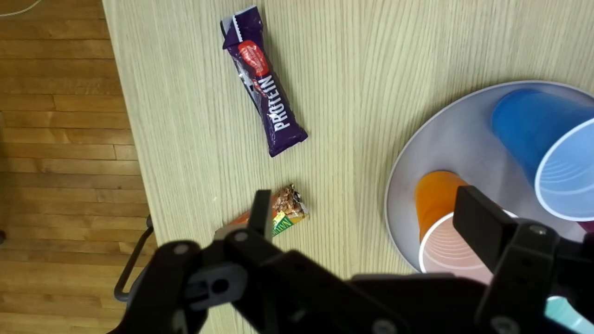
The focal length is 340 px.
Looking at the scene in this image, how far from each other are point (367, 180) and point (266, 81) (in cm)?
16.4

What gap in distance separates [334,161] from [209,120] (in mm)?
152

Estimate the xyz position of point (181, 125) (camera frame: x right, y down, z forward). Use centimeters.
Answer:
(-13.8, -4.9, 39.6)

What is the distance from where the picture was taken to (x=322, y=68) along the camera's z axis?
0.359 metres

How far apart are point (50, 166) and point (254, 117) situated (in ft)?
4.297

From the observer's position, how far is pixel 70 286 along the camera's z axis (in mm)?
1539

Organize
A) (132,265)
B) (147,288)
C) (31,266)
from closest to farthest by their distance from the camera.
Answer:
(147,288) < (132,265) < (31,266)

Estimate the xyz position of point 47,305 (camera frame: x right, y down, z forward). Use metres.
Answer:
(-1.181, 0.650, 1.595)

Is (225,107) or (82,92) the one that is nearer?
(225,107)

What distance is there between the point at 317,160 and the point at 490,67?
0.202 m

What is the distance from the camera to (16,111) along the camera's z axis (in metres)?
1.252

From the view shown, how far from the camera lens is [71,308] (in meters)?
1.586

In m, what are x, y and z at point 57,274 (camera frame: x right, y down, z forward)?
(-1.081, 0.481, 1.521)

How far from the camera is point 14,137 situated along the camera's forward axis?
4.238 feet

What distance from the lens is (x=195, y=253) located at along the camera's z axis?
0.107 metres

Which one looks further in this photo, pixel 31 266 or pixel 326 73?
pixel 31 266

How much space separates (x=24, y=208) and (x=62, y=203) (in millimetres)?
180

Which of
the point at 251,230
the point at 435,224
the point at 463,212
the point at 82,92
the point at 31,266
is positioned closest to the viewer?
the point at 251,230

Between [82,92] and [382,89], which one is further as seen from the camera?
[82,92]

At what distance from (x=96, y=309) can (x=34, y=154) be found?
757 millimetres

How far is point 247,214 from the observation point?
0.418 m

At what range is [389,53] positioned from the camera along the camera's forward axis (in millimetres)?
348

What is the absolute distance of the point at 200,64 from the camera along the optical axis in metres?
0.369
